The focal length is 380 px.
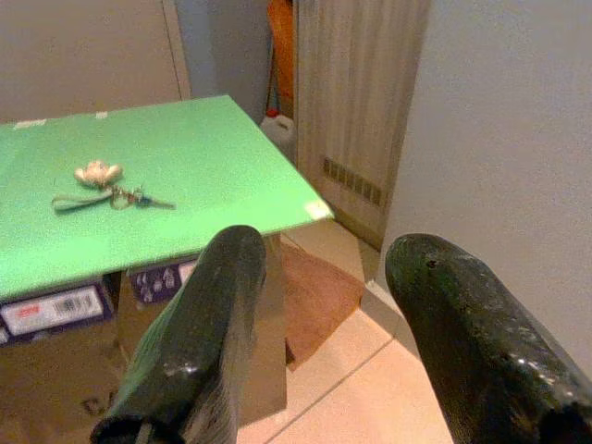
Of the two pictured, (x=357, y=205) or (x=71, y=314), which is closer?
(x=71, y=314)

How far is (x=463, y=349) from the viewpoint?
2.56 inches

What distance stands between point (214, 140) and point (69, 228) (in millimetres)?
253

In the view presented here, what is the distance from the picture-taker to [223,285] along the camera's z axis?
70 millimetres

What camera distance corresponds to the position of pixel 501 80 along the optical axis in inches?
20.21

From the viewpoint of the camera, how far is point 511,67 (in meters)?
0.50

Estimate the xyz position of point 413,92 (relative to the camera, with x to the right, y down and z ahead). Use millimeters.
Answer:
(203, -213, 638)

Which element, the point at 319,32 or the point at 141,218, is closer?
the point at 141,218

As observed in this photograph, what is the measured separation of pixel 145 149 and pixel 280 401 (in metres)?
0.54

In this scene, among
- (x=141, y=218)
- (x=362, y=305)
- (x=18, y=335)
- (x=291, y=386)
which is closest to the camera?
(x=18, y=335)

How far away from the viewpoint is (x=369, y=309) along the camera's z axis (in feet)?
3.03

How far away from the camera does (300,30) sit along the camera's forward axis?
97.9cm

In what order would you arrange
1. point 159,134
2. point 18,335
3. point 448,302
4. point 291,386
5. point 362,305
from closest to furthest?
point 448,302, point 18,335, point 159,134, point 291,386, point 362,305

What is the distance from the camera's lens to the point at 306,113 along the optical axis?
1081mm

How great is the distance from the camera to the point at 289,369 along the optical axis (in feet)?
2.73

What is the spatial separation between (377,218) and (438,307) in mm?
957

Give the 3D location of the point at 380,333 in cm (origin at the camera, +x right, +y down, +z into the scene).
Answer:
(20.4, 27.6, 88.9)

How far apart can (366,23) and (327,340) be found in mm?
722

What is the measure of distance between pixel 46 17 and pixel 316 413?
111.4 centimetres

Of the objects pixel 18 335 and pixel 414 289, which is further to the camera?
pixel 18 335

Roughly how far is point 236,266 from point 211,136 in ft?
1.80

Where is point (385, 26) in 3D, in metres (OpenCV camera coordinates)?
(0.191, -0.402, 0.786)

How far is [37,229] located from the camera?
396mm
